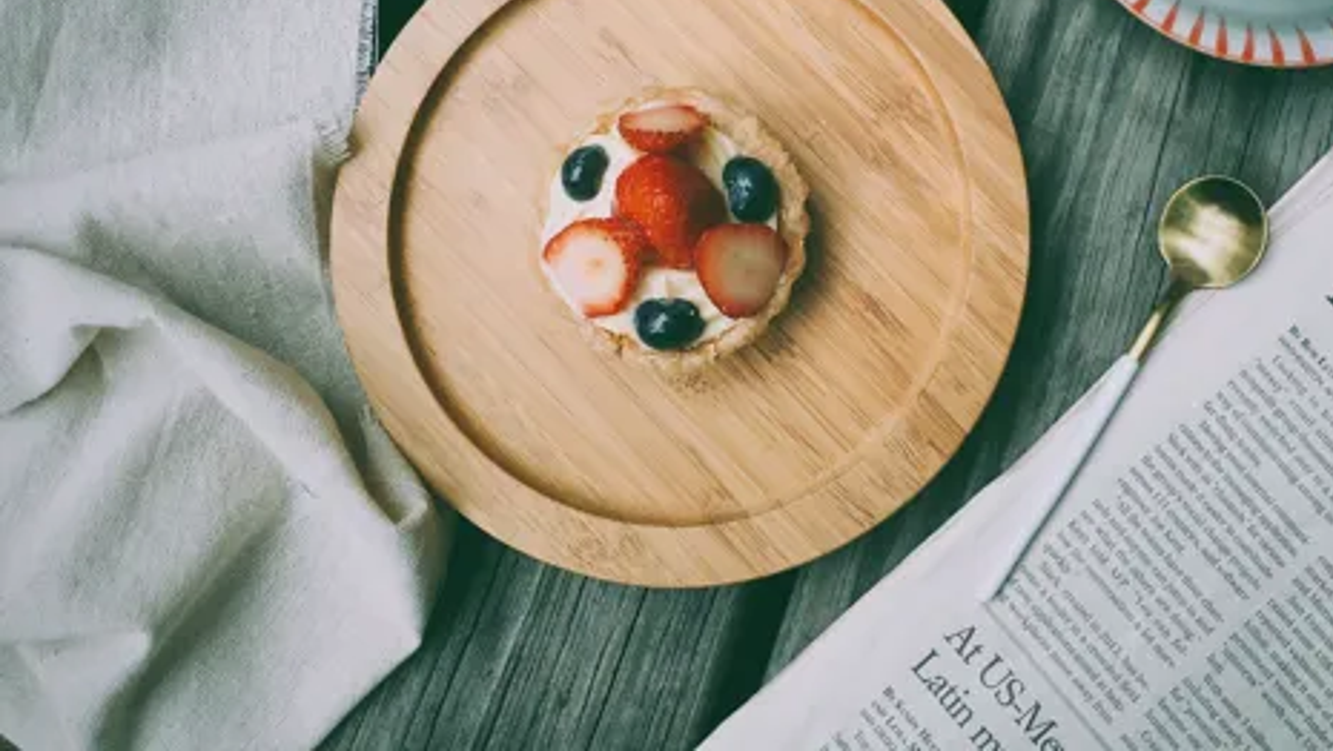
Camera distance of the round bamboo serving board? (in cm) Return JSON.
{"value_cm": 54.8}
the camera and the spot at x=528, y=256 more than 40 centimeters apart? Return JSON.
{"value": true}
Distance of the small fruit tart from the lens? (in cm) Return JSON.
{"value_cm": 53.1}
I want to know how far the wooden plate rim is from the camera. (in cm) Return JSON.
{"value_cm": 53.6}
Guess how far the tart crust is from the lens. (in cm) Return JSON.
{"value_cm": 53.9}
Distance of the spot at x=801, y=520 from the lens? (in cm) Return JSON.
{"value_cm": 53.1}
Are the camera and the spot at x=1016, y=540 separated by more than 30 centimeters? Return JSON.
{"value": true}
